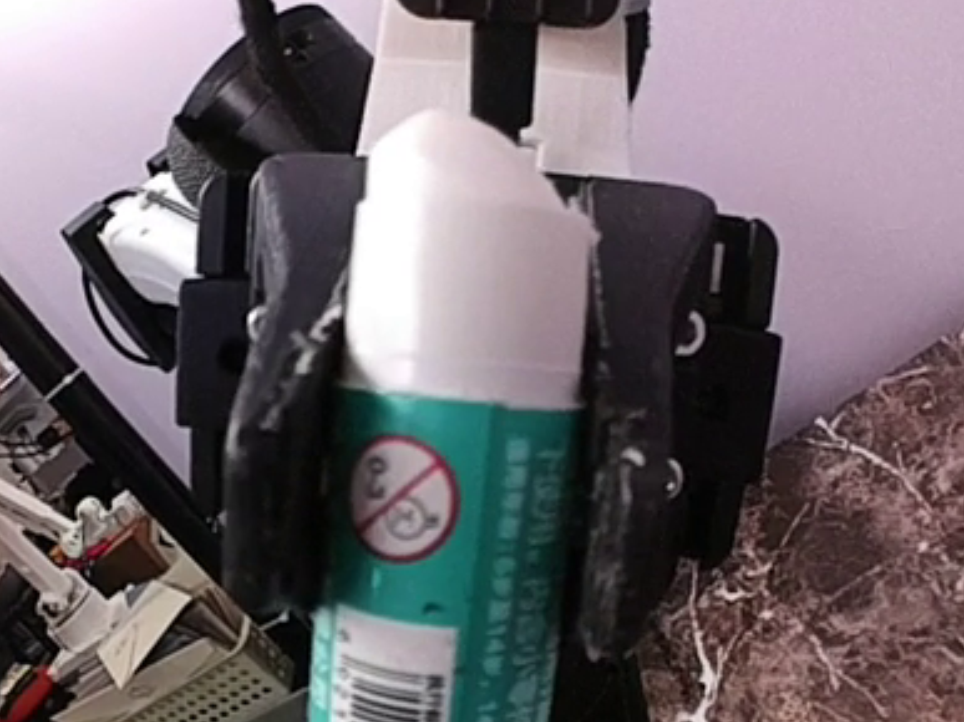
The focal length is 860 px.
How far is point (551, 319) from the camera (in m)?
0.07
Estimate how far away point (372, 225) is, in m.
0.07
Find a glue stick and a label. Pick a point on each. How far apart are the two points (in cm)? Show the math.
Glue stick: at (457, 419), depth ~ 6.6 cm
Label: at (447, 548), depth ~ 6.7 cm
Difference across the image ~ 1.0 cm
Depth difference = 6.7 - 6.6 = 0.1 cm
Distance = sqrt(difference across the image**2 + depth difference**2) = sqrt(1.0**2 + 0.1**2) = 1.0 cm
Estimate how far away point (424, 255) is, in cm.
6.6
